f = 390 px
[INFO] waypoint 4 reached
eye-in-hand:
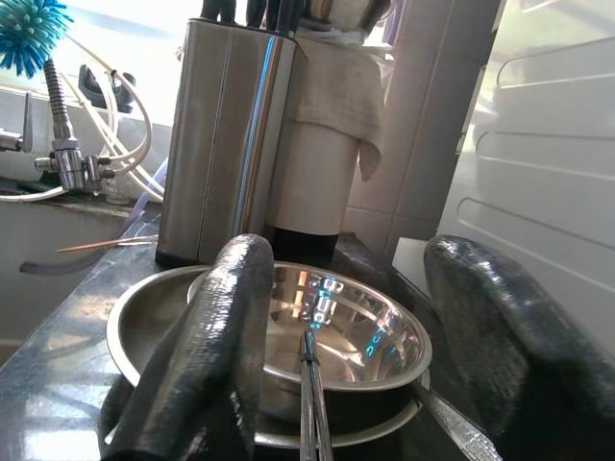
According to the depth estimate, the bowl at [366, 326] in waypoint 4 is 26.3 centimeters from the camera.
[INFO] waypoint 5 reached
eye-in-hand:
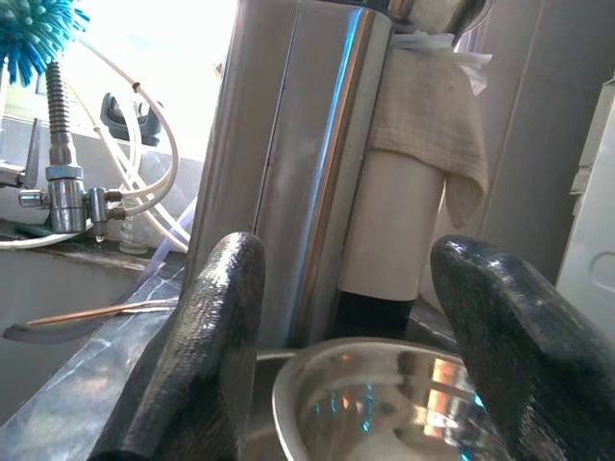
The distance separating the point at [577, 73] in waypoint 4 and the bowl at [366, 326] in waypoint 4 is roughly 32.8 centimeters.
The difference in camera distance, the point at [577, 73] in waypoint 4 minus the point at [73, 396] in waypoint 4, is 16.5 centimeters.
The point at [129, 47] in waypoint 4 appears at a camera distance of 57.5 centimeters.
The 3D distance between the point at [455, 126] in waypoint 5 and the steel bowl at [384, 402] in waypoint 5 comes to 28.0 centimeters.
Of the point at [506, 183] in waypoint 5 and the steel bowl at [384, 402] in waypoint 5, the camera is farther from the point at [506, 183] in waypoint 5.
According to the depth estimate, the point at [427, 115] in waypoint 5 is 35.1 centimeters from the camera.
